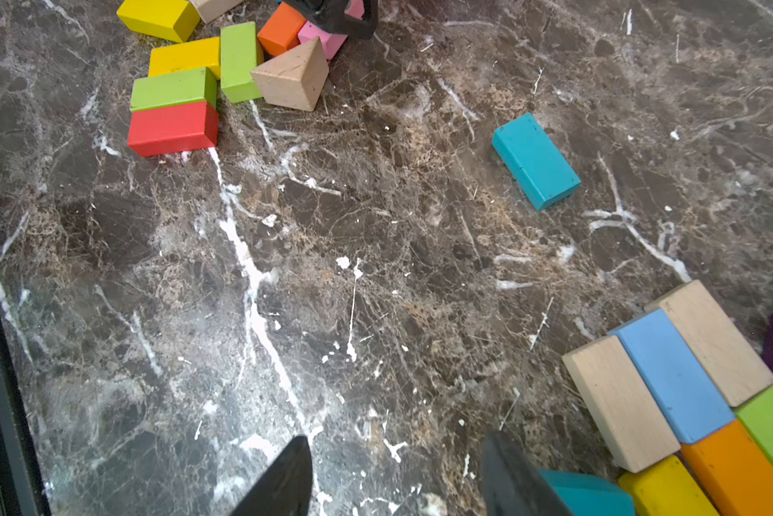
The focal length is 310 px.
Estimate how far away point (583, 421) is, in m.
0.180
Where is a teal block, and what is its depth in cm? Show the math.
Location: (541, 170)
Opposite edges: (509, 122), (561, 199)
Apparent span = sqrt((561 - 509)^2 + (199 - 122)^2) = 93 px
Physical span ≈ 6.2 cm
Depth = focal length * physical span / apparent span = 310 * 6.2 / 93 = 20.7 cm
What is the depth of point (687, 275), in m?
0.198
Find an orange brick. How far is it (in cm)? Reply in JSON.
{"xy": [757, 505], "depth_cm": 15.3}
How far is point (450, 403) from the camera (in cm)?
18.6
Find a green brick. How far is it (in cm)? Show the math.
Location: (188, 86)
Opposite edges: (132, 91), (216, 87)
Apparent span = sqrt((216 - 132)^2 + (91 - 87)^2) = 84 px
Physical span ≈ 6.5 cm
Depth = focal length * physical span / apparent span = 310 * 6.5 / 84 = 24.0 cm
